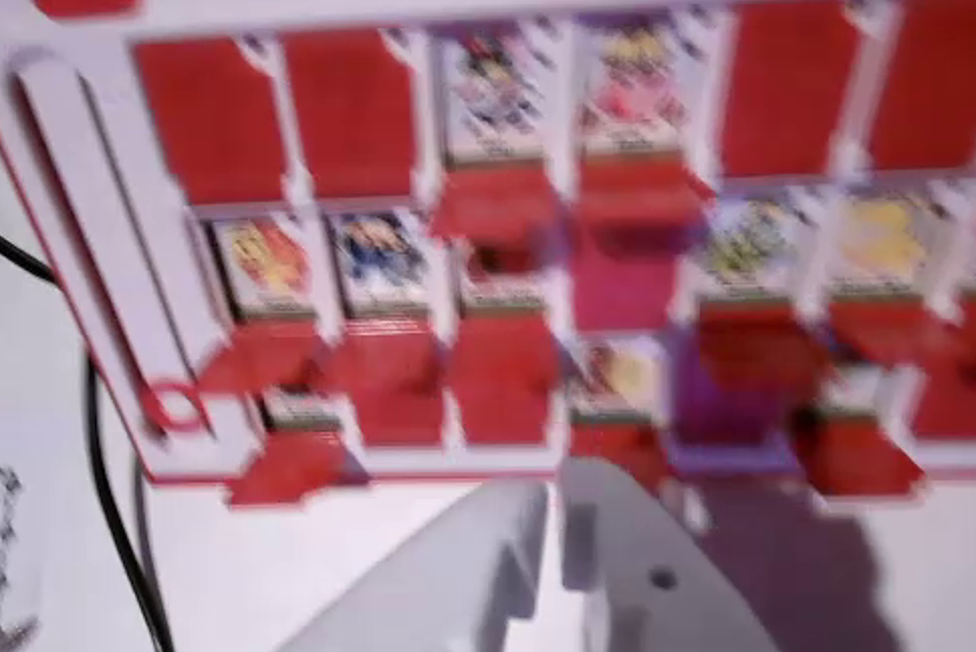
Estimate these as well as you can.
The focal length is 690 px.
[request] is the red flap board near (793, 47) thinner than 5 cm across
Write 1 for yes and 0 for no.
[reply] 1
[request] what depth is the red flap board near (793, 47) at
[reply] About 5.7 in.
